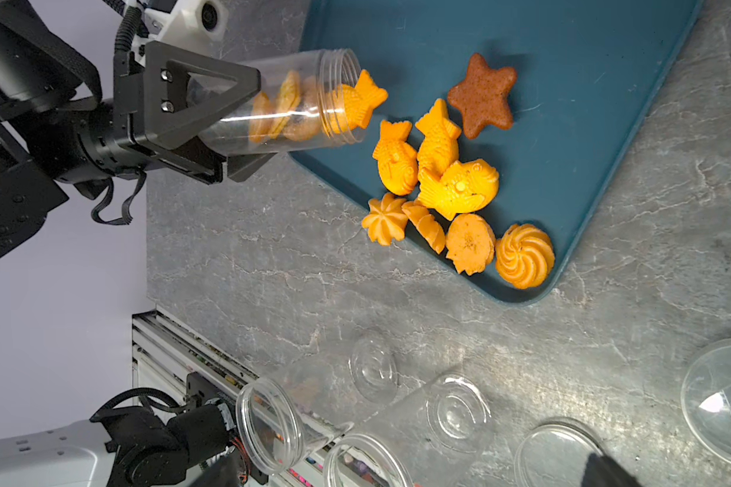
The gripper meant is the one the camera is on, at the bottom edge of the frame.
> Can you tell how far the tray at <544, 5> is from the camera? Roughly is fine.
roughly 26 cm
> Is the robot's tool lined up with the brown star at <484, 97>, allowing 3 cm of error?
no
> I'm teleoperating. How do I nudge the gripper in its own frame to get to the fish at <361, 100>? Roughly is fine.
3 cm to the left, 6 cm up and 22 cm forward
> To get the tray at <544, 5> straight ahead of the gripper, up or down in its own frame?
up
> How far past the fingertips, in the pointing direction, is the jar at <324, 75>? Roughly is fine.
roughly 21 cm
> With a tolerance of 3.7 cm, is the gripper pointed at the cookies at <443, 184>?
yes
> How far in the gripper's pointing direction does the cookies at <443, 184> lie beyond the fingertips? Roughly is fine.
roughly 21 cm
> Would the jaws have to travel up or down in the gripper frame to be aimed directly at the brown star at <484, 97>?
up
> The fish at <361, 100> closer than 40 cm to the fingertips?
yes
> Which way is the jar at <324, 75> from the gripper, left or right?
left
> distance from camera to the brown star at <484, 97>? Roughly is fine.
roughly 27 cm
